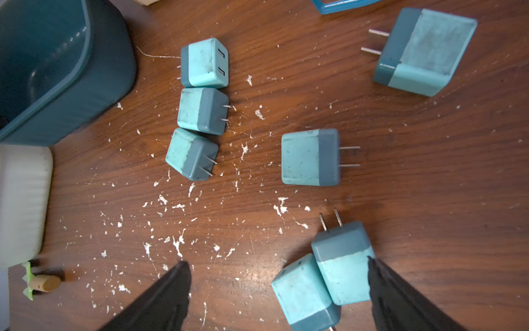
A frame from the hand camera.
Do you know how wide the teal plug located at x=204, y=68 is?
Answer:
About 5.1 centimeters, judging by the image.
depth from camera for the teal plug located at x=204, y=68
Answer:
Close to 19.0 centimeters.
